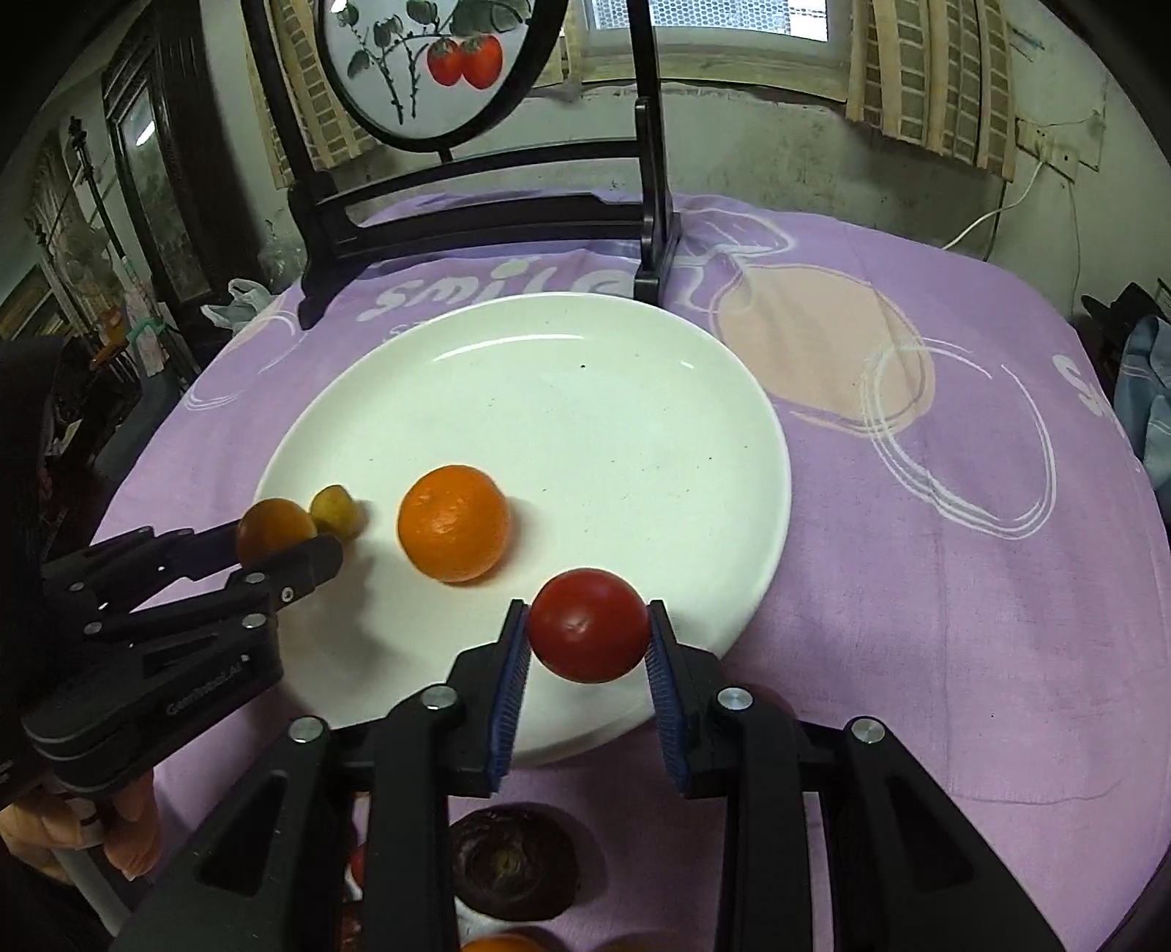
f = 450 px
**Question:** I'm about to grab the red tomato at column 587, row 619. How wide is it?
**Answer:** 3.0 centimeters.

